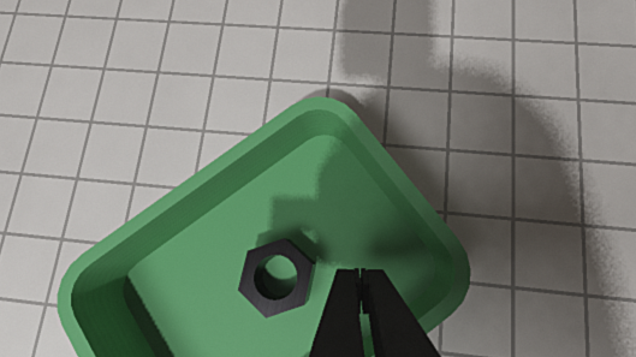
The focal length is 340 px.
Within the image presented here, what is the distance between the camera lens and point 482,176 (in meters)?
0.181

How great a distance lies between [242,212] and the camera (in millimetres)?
186

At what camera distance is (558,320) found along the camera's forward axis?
0.531 ft

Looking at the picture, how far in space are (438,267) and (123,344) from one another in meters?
0.152

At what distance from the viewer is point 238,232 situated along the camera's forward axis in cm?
18.4

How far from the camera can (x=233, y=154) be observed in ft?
0.516

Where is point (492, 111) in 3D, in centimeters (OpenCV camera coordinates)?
(9.7, -3.7, 18.8)

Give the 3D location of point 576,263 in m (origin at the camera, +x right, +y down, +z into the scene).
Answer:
(0.130, 0.043, 0.166)

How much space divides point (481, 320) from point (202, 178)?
0.492 ft

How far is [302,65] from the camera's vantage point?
0.205 m

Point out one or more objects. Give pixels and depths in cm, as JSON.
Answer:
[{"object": "tray", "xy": [195, 241], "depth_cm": 18.5}, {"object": "nut", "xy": [259, 287], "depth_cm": 16.5}]

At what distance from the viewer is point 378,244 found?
0.175m

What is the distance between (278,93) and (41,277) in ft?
0.540

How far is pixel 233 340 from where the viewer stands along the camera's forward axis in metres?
0.172

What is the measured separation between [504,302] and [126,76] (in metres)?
0.247
